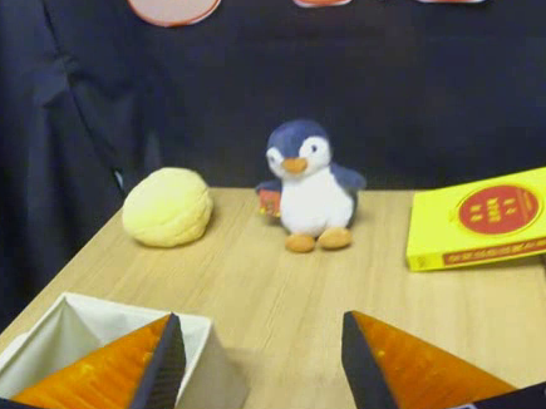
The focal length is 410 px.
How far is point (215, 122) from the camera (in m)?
0.99
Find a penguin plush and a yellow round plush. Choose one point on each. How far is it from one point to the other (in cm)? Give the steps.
Penguin plush: at (314, 188), depth ≈ 64.7 cm
Yellow round plush: at (163, 207), depth ≈ 68.4 cm
Difference across the image ≈ 25.4 cm
Depth difference = 68.4 - 64.7 = 3.7 cm
Total distance = √(difference across the image² + depth difference²) = √(25.4² + 3.7²) = 25.7 cm
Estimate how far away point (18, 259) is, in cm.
100.3
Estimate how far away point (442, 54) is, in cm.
68.1
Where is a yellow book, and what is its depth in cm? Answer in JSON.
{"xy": [510, 216], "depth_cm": 51.7}
